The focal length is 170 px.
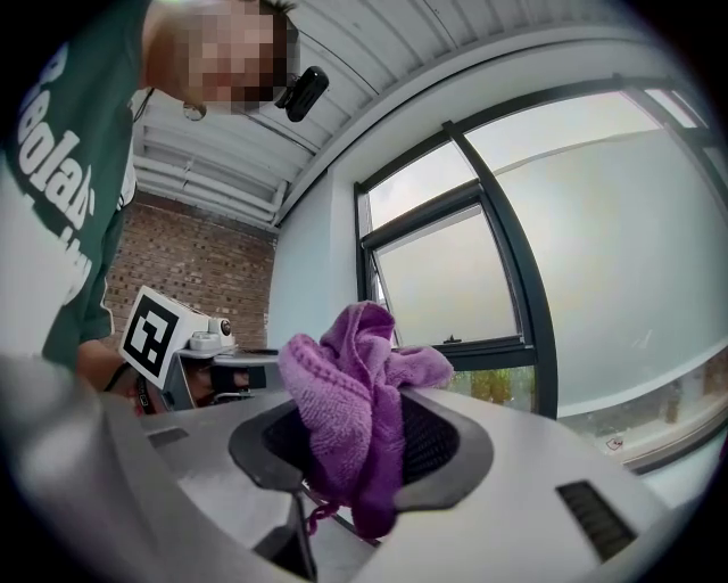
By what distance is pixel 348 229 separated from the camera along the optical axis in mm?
1151

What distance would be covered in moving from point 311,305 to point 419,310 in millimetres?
665

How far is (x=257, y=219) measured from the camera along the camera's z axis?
1.581m

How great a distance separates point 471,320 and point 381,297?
1.867 ft

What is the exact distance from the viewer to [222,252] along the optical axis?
4.549ft

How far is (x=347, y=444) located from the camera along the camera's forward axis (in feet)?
0.218

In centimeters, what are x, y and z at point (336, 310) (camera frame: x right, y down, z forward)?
(-15.5, 8.1, 93.8)

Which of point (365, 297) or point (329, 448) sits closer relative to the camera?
point (329, 448)

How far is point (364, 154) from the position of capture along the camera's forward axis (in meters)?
1.104

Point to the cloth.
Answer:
(352, 399)

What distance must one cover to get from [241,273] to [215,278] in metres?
0.258

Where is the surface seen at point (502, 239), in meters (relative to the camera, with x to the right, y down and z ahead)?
(0.596, -0.242, 0.605)

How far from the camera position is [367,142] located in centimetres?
101.6

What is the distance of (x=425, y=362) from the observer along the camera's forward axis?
0.320 ft

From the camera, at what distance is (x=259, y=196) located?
59.81 inches

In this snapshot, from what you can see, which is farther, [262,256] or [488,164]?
[262,256]

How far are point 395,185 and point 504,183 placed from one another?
76.6 centimetres

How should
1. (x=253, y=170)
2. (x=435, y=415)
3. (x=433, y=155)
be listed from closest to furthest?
(x=435, y=415) < (x=433, y=155) < (x=253, y=170)
